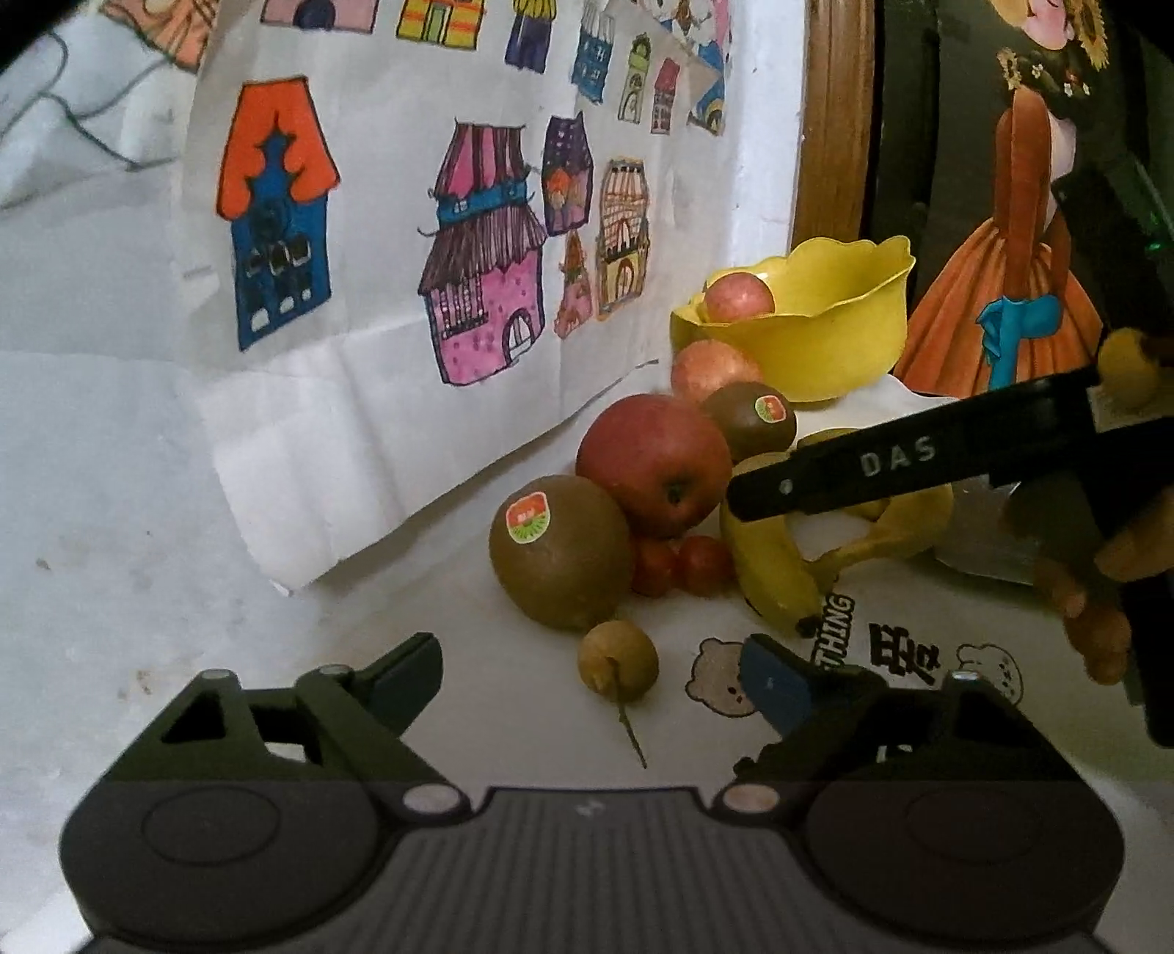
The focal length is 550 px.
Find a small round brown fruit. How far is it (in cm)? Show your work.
Position in the image: (618, 655)
Edges: (587, 632), (647, 692)
Size in the image = sqrt((647 - 587)**2 + (692 - 632)**2) = 85 px
Actual size ~ 2.9 cm
Depth = focal length * actual size / size in the image = 550 * 2.9 / 85 = 18.8 cm
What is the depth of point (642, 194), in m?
0.324
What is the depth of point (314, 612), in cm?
18.2
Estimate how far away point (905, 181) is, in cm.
61.3
